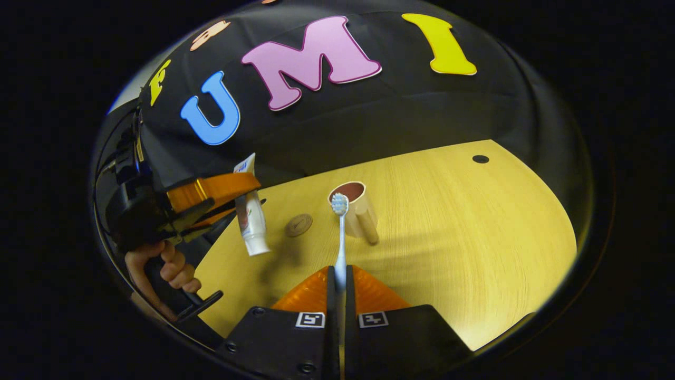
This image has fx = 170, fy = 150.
How far away does the spot at 446,111 sit from the point where this was shot in millimetres? 380 millimetres.
The spot at 457,264 is less than 80 millimetres from camera, true? True or false? False.
The spot at 322,189 is how far from the camera in millimetres? 579 millimetres.
In this picture, how far from the camera is the spot at 230,278 in millimetres? 359 millimetres.
